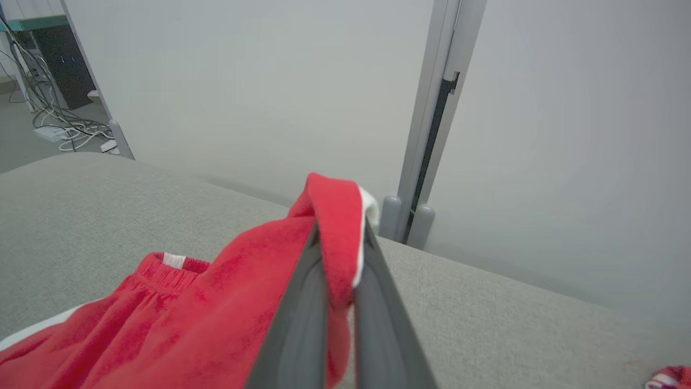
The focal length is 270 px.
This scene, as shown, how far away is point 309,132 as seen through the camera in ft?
1.854

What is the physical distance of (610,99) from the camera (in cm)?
33.6

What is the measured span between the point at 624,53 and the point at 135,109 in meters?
1.092

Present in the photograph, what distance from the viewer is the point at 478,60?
1.240 ft

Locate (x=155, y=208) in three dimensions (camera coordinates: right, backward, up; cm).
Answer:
(-23.4, -32.5, -2.1)

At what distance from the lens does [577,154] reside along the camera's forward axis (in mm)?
385

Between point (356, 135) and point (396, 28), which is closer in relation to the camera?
point (396, 28)

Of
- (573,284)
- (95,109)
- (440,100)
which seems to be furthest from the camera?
(95,109)

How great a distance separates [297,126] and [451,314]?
0.464 m

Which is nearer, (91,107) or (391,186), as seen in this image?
(391,186)

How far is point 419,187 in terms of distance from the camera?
544 millimetres

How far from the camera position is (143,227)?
29.5 centimetres

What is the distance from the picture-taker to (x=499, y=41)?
35.5 cm

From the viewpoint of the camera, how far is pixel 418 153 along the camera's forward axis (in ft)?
1.629

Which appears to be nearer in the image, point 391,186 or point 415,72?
point 415,72

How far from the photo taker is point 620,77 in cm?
31.9

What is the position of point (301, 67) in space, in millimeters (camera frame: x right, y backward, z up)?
(-78, -496, 234)

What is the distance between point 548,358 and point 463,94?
0.354 m

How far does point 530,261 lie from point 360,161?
1.294ft

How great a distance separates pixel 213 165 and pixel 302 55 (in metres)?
0.451

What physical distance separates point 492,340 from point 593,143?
1.141 ft

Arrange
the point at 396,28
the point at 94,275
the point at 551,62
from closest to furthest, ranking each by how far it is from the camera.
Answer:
the point at 94,275 < the point at 551,62 < the point at 396,28

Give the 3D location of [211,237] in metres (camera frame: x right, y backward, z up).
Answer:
(-0.144, -0.288, -0.050)
